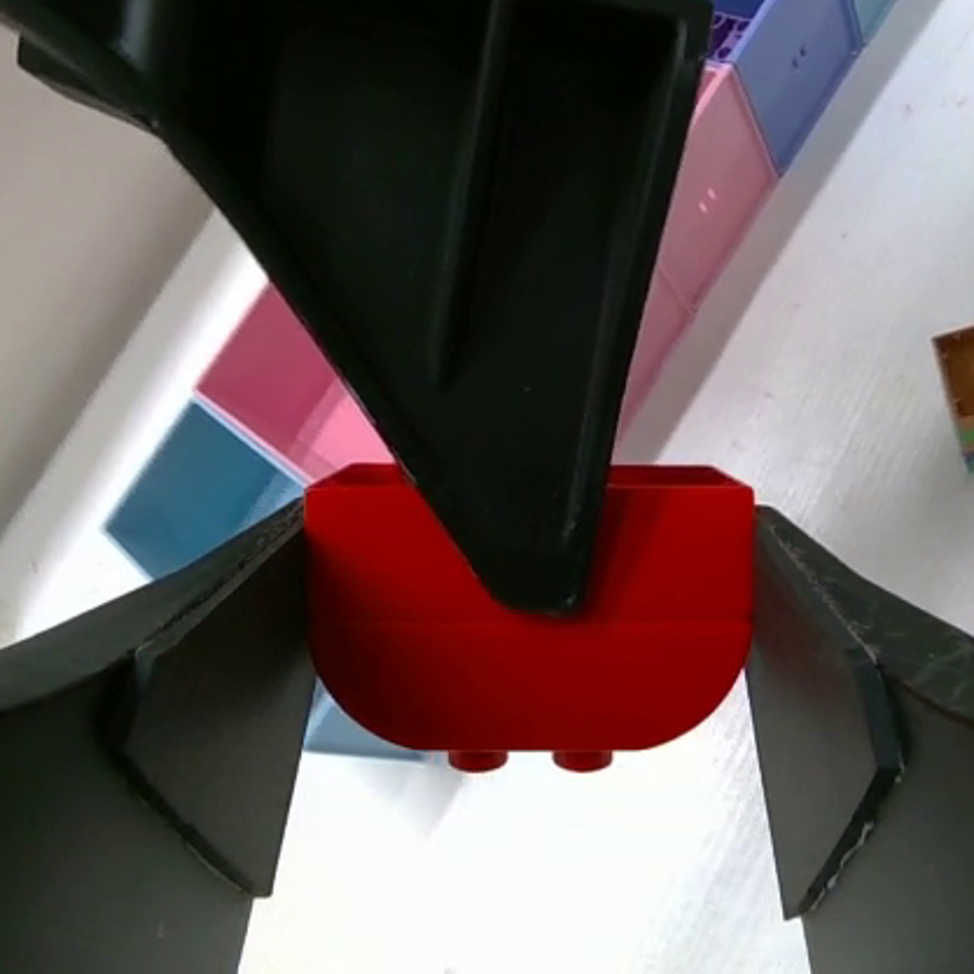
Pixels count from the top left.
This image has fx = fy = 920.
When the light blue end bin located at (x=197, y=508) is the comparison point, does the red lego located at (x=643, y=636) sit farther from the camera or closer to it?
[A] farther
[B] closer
B
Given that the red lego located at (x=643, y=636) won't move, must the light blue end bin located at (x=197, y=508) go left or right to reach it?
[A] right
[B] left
A
